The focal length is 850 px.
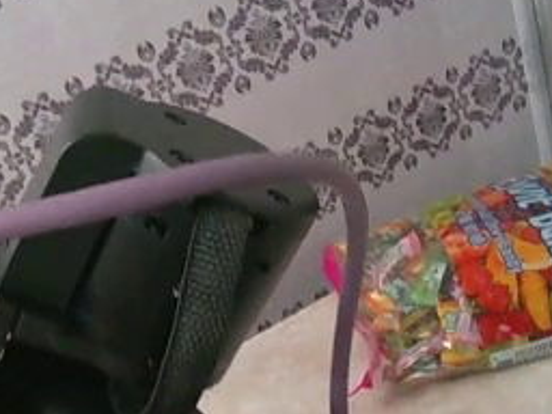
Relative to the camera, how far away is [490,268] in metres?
0.56

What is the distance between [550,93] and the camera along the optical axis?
2.586 feet

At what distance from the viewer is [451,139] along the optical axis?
0.78 metres

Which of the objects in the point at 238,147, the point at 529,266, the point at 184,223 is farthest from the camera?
the point at 529,266

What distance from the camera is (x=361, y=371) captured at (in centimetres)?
60.4

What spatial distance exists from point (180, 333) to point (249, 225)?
1.29 inches

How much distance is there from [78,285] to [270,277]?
0.05m

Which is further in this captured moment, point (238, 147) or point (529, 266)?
point (529, 266)

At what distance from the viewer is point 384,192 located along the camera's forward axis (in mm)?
766

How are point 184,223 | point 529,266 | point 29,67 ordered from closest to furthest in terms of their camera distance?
point 184,223 < point 529,266 < point 29,67

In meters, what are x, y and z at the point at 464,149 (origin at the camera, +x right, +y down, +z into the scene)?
(0.169, -0.050, 0.787)

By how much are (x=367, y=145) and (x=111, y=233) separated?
55.5 cm

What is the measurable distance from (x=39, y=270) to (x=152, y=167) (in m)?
0.04

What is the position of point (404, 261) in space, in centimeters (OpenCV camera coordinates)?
(9.4, 4.2, 63.3)

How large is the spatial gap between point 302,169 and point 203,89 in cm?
45.5

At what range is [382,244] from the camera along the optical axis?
2.217ft

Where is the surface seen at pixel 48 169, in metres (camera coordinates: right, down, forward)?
(-0.054, -0.009, 0.202)

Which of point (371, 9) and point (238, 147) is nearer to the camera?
point (238, 147)

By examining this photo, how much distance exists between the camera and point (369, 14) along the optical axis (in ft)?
2.32

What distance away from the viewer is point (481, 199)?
2.153 ft

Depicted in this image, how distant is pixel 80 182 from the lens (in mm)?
198
